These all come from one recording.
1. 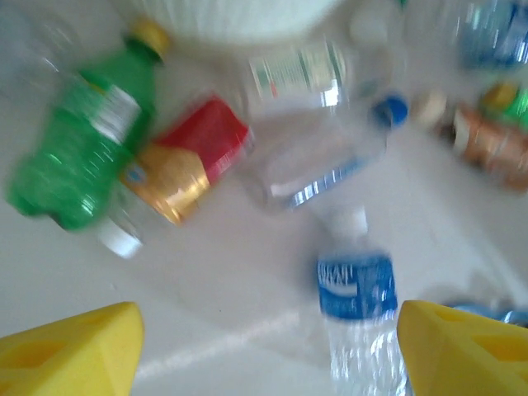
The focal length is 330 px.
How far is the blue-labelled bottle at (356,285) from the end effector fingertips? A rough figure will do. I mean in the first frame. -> 7 inches.
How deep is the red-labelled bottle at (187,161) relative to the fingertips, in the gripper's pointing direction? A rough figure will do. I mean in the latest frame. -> 6 inches.
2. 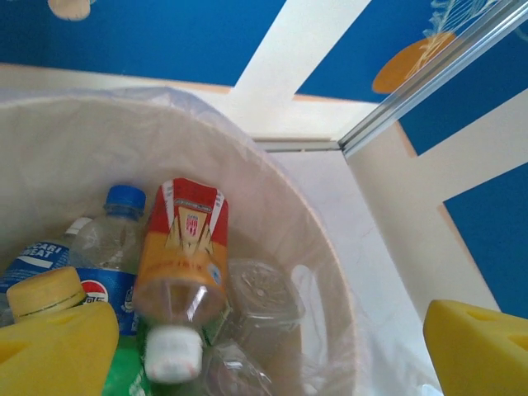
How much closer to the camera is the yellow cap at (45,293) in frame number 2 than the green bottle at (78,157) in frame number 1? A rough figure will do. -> 2 inches.
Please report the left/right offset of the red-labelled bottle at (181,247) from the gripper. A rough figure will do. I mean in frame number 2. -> Left 2 inches.
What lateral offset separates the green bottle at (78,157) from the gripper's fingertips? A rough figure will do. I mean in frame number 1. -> Left 5 inches.
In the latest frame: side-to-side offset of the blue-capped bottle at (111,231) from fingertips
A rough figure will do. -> Left 5 inches.
